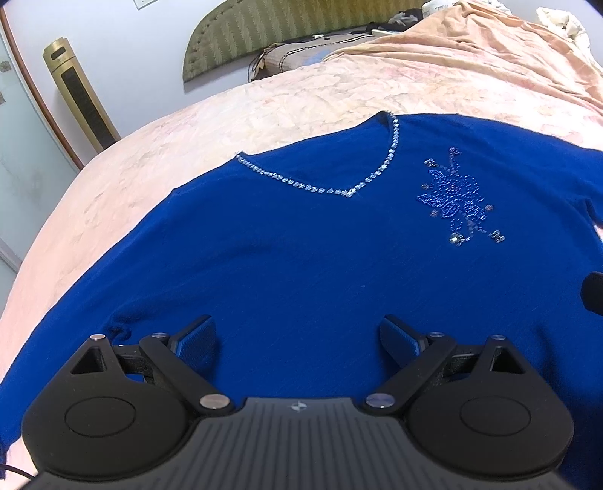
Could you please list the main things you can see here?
A blue long-sleeved top, a bed with a peach cover, a padded headboard, a gold tower-shaped appliance and a black gripper.
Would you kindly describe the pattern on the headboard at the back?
Stripes on a greenish fabric
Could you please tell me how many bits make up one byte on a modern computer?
Eight bits
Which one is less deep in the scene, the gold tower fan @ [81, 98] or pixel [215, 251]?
Pixel [215, 251].
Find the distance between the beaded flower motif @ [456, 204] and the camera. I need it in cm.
18.0 centimeters.
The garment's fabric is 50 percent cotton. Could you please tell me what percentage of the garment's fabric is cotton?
50 percent
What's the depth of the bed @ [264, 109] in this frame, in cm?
40.1 centimeters.
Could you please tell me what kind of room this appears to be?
A bedroom
